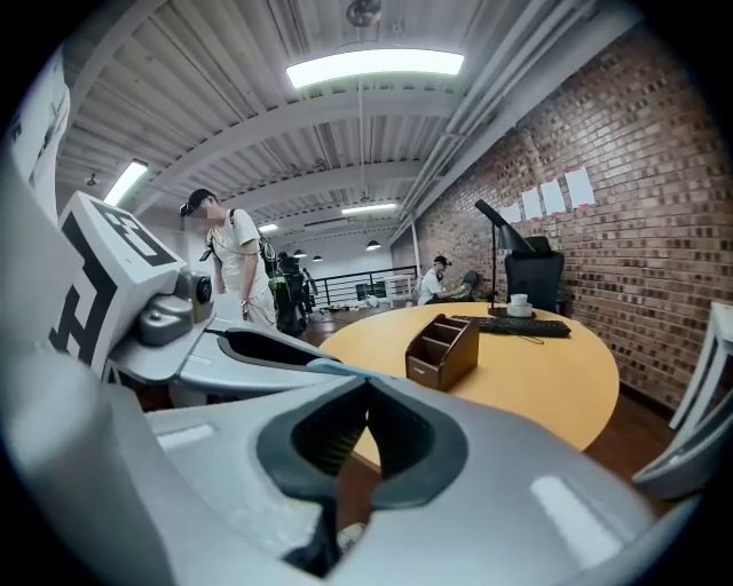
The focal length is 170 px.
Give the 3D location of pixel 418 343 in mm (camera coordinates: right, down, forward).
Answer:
(119, 124, 392)

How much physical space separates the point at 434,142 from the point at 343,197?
101.14 inches

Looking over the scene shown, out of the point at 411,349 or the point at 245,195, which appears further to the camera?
the point at 245,195

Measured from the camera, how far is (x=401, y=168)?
2855mm

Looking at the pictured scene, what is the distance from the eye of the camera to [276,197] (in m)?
2.894

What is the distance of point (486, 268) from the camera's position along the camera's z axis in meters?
2.261

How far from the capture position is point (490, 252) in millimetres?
2095

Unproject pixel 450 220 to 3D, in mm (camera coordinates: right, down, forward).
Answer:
(1606, -1404, 3052)

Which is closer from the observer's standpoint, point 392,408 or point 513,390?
point 392,408

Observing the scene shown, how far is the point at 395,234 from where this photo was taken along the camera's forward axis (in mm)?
4958

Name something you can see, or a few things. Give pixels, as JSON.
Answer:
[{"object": "box", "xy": [443, 350]}]

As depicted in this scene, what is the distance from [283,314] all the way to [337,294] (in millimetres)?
3134

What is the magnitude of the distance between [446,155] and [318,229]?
3.888 m

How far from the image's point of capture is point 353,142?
7.179 ft

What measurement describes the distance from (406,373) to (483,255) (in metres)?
2.591

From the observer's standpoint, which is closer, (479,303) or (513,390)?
(513,390)

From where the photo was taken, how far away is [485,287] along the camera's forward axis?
2351mm

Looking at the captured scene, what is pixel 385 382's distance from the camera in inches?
3.69
